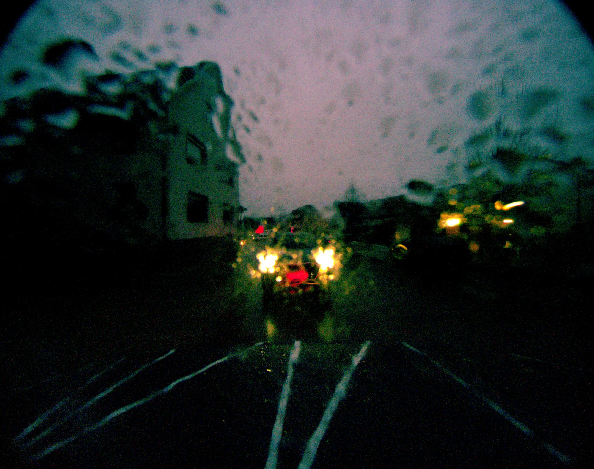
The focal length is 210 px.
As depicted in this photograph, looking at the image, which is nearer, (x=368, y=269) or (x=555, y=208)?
(x=368, y=269)

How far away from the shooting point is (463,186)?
41877mm

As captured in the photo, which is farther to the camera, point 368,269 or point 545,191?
point 545,191

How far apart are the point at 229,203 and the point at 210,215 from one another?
299cm

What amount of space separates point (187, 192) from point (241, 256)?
6.99 m

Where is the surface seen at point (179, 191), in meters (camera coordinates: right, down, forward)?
(-5.08, -1.94, 8.92)

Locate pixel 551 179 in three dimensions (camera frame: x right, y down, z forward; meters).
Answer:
(23.23, -5.28, 19.10)

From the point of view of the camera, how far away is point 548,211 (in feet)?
63.4

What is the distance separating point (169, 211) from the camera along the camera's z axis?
839 cm

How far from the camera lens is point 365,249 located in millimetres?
19798

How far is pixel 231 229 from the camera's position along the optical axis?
48.9ft

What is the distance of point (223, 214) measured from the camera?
1336cm

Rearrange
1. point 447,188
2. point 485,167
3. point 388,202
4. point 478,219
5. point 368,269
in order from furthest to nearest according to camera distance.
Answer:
point 388,202, point 447,188, point 478,219, point 368,269, point 485,167

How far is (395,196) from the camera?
5087 centimetres

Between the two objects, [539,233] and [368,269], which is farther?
[539,233]

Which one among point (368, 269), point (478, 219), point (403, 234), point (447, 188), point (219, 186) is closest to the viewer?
point (368, 269)

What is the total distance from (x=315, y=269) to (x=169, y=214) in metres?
6.61

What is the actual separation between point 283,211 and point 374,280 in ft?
135

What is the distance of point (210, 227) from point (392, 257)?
10512mm

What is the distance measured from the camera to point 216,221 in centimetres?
1245

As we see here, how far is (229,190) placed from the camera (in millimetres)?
14496

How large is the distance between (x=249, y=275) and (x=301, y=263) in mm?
4325

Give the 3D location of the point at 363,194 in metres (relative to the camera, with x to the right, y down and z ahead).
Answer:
(6.19, -4.01, 19.90)
